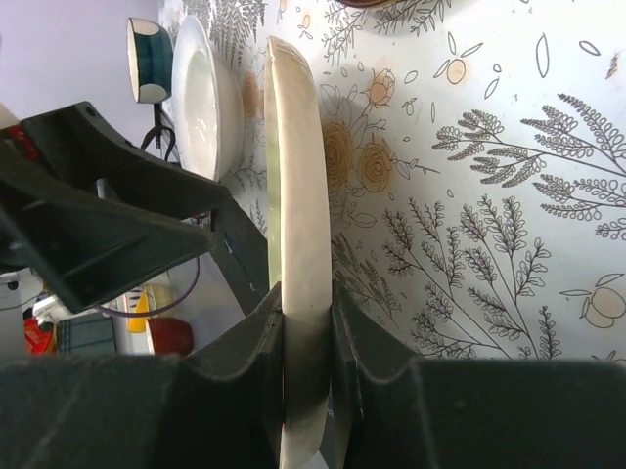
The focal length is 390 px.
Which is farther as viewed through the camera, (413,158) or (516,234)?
(413,158)

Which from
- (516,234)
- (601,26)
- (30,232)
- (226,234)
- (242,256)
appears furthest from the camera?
(226,234)

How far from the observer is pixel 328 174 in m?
0.245

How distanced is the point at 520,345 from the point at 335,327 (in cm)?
8.6

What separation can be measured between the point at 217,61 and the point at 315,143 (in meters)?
0.246

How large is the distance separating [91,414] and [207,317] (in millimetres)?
626

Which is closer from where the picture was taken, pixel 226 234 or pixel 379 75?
pixel 379 75

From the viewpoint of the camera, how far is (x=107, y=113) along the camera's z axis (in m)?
0.737

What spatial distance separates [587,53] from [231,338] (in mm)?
128

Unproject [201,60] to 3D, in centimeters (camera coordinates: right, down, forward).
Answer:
(-11.3, -18.1, 38.7)

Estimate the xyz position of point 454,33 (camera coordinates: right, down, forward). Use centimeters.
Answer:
(5.6, -8.1, 15.0)

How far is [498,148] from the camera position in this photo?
0.140 m

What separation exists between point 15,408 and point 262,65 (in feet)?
1.055

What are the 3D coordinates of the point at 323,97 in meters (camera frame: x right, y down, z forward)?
(0.006, -0.088, 0.239)

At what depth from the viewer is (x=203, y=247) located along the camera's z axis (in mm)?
219

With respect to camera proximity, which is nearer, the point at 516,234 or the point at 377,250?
the point at 516,234

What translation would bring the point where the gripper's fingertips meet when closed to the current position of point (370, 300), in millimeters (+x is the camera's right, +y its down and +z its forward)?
(34, 17, 74)

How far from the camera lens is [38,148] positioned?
0.732 ft

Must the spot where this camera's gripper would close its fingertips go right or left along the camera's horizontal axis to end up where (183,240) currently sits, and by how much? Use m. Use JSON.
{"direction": "left", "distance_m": 0.071}

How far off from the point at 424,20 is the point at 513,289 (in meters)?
0.117

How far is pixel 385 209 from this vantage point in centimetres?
20.1

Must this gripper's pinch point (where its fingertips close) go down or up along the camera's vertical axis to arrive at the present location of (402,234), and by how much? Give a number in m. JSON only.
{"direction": "up", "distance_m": 0.022}

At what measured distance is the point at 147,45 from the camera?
1.672 ft

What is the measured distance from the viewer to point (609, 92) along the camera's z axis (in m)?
0.108

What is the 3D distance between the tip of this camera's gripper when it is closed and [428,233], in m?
0.064

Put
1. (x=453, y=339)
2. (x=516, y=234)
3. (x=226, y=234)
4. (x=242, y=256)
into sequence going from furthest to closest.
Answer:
(x=226, y=234)
(x=242, y=256)
(x=453, y=339)
(x=516, y=234)

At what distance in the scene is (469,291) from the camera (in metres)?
0.160
